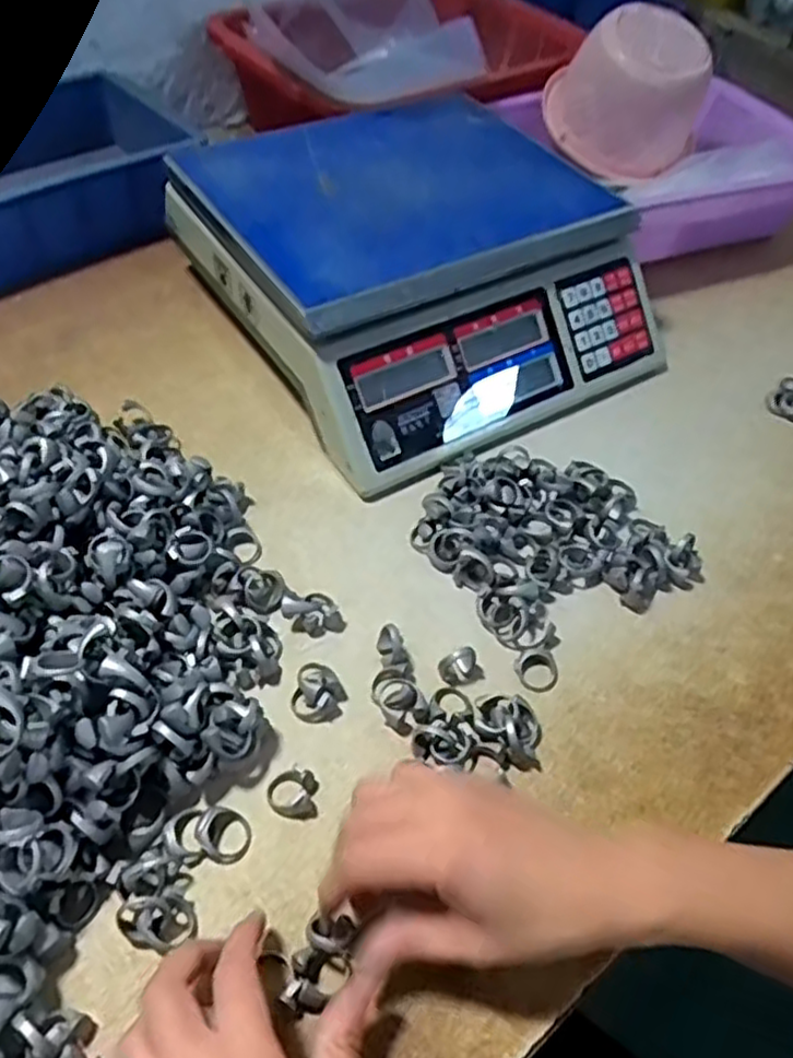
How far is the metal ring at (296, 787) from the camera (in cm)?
37.4
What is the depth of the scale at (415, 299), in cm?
58.5
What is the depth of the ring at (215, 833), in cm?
36.0
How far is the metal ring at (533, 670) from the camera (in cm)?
43.0
